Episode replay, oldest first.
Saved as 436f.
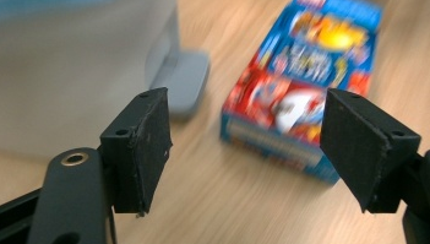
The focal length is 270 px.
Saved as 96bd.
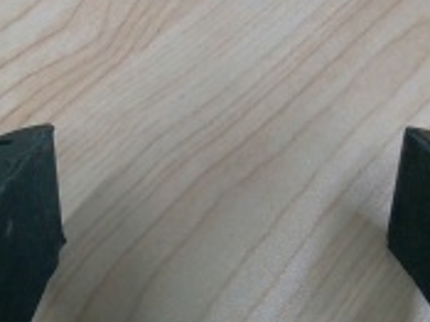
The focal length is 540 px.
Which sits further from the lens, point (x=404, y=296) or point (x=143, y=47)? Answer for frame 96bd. point (x=143, y=47)
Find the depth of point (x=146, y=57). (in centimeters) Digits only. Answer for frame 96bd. 12.4
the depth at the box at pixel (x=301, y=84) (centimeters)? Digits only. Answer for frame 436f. 19.6
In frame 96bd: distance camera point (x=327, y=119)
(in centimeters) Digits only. 11.9
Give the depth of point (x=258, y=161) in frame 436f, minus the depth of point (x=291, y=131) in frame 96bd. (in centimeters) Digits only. 8.8
